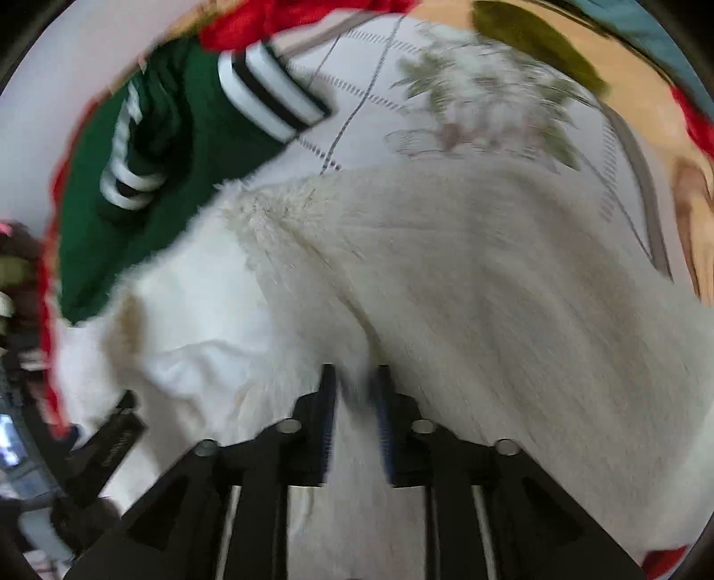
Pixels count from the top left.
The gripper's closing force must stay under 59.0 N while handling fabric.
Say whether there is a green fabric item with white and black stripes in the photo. Yes, there is a green fabric item with white and black stripes.
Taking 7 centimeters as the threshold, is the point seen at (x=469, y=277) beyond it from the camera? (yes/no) yes
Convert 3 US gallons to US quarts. 3 US gallons equals 12 US quarts.
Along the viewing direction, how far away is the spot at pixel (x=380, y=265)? 12.4 centimeters
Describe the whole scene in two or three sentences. A black two-jaw gripper reaches over a pile of fabrics, with a large fuzzy off-white one directly beneath it. Around it are a dark green piece with striped bands, a pale fabric printed with flowers and dotted lines, and some red and tan material. The view is from above, with dark rounded edges at the corners.
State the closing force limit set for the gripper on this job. The gripper's closing force must stay under 59.0 N.
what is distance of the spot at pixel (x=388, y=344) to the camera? 11.5 centimeters
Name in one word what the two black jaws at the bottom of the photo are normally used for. Gripping
